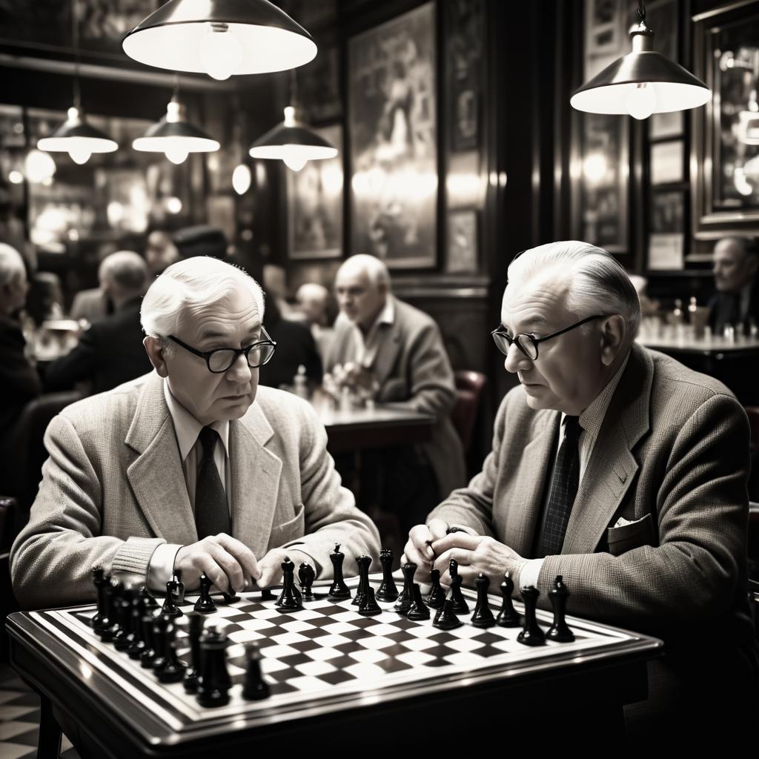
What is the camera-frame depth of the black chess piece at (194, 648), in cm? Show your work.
Edges: (197, 612), (190, 693)
Physical span across the line of sight ≈ 14.1 cm
Apparent span = √((197 − 190)² + (693 − 612)²) = 81 px
Focal length ≈ 980 px
Distance = focal length × physical span / apparent span = 980 × 14.1 / 81 = 170.6 cm
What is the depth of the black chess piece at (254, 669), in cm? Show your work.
Edges: (254, 643), (253, 701)
Physical span across the line of sight ≈ 9.5 cm
Apparent span = √((254 − 253)² + (701 − 643)²) = 58 px
Distance = focal length × physical span / apparent span = 980 × 9.5 / 58 = 160.5 cm
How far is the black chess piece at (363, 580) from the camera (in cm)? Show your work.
Edges: (364, 555), (359, 605)
Physical span across the line of sight ≈ 11.4 cm
Apparent span = √((364 − 359)² + (605 − 555)²) = 50 px
Distance = focal length × physical span / apparent span = 980 × 11.4 / 50 = 223.4 cm
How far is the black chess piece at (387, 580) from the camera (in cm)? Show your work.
Edges: (390, 548), (384, 602)
Physical span across the line of sight ≈ 12.5 cm
Apparent span = √((390 − 384)² + (602 − 548)²) = 54 px
Distance = focal length × physical span / apparent span = 980 × 12.5 / 54 = 226.9 cm
